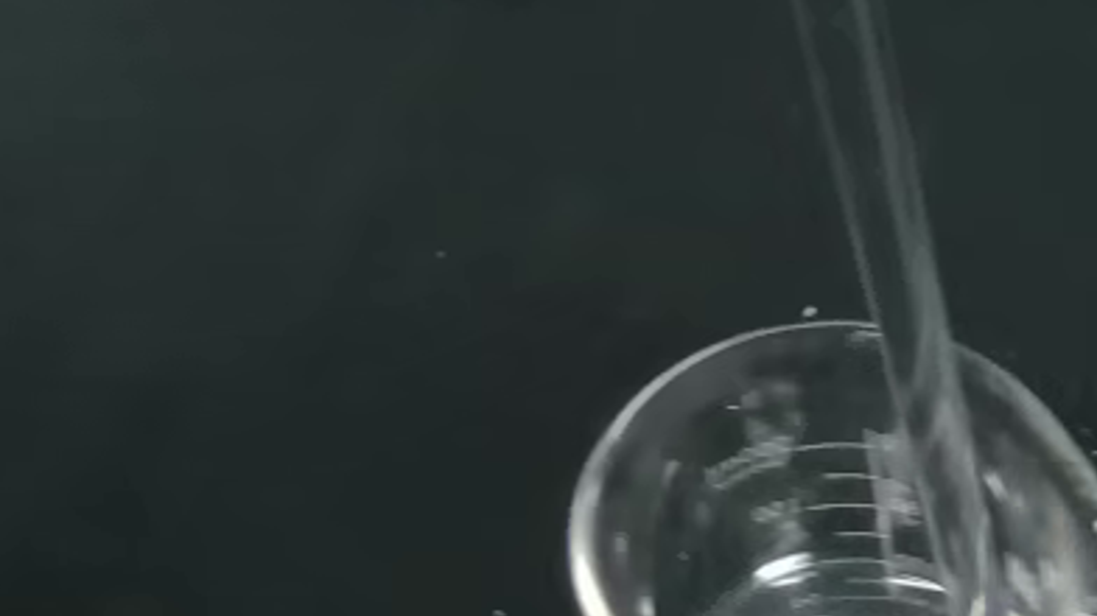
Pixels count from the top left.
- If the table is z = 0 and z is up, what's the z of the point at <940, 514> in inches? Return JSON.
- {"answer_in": 2.2}
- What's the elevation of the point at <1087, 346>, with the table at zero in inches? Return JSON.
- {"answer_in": 0.0}
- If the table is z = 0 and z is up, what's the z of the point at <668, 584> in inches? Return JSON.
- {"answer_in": 2.5}
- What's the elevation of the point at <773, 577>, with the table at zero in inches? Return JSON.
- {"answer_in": 1.6}
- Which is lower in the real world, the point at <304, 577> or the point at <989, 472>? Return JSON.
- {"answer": "point at <304, 577>"}
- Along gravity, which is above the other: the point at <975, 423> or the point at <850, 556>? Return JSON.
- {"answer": "point at <975, 423>"}
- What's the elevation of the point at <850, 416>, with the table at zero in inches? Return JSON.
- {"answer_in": 3.1}
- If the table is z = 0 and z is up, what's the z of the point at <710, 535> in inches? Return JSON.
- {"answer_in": 2.4}
